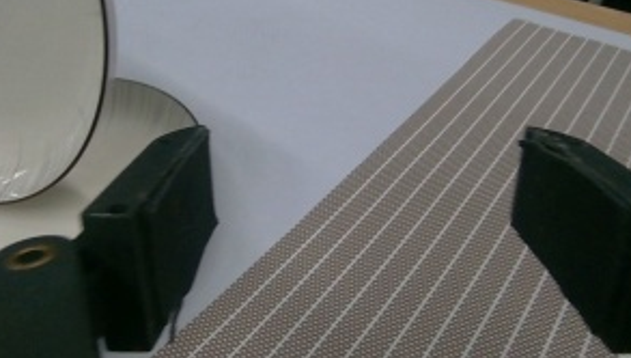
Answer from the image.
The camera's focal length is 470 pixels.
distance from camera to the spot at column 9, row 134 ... 239 mm
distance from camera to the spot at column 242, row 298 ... 219 mm
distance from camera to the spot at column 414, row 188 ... 263 mm
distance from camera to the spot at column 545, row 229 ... 91 mm
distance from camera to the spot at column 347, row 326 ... 208 mm
